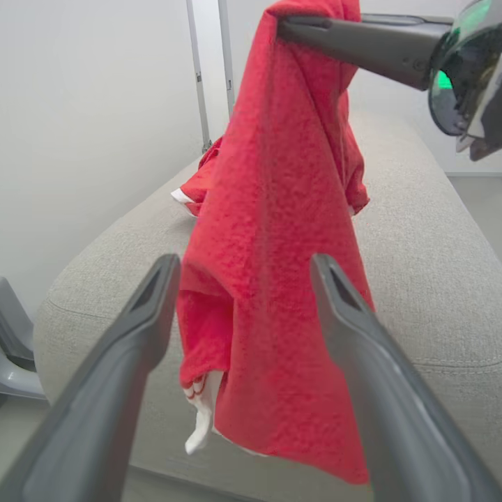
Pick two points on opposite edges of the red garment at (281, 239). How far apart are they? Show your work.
True size ~ 8.2 cm
Edge pixels: (191, 238), (355, 241)
Apparent size = sqrt((355 - 191)**2 + (241 - 238)**2) = 164 px
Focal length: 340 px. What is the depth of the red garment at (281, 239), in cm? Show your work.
Distance from the camera = focal length * true size / apparent size = 340 * 8.2 / 164 = 17.0 cm
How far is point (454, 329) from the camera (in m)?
0.285
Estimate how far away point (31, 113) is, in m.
0.651
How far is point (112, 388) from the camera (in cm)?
6.5
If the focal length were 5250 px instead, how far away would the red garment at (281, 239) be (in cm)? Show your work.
Distance from the camera = focal length * true size / apparent size = 5250 * 8.2 / 164 = 262.5 cm
